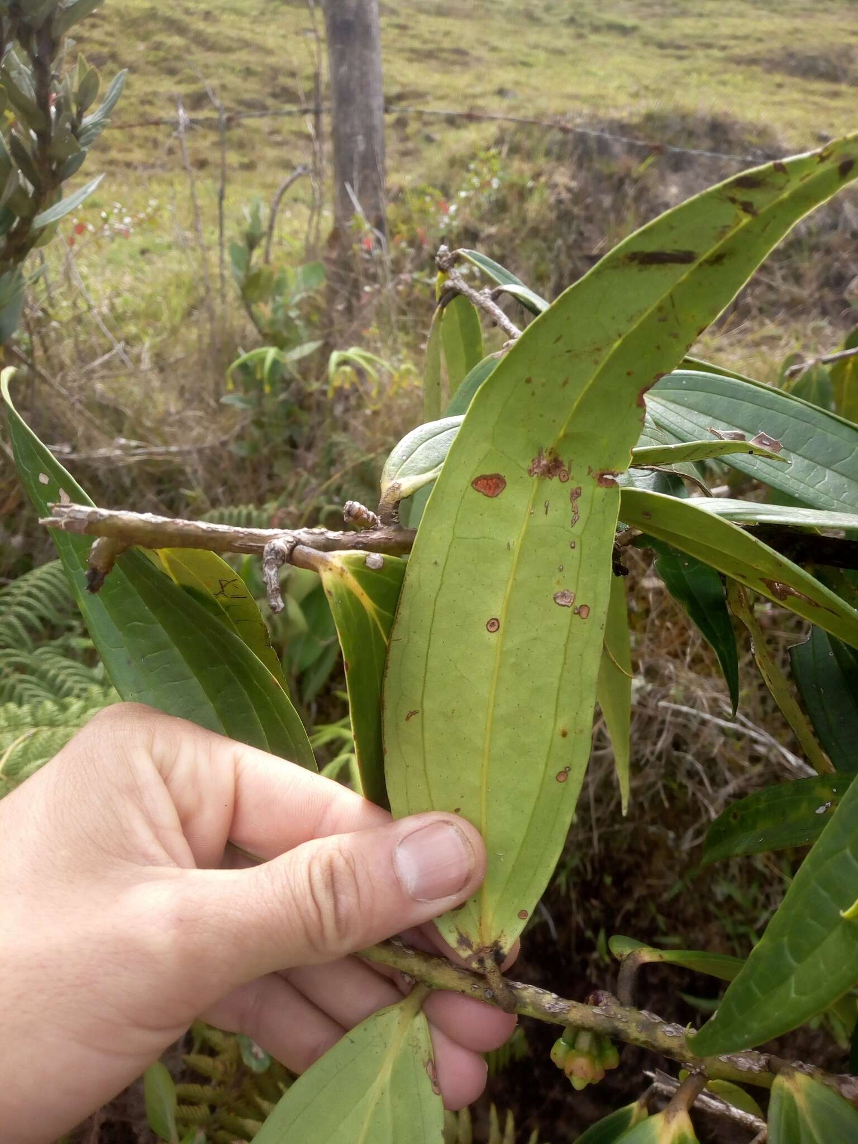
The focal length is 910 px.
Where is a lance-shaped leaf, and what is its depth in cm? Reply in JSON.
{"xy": [365, 647], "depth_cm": 19.2}
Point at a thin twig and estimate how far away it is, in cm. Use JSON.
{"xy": [219, 532], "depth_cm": 18.5}
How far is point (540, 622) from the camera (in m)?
0.184
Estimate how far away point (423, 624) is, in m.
0.189
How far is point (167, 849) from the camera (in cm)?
23.6
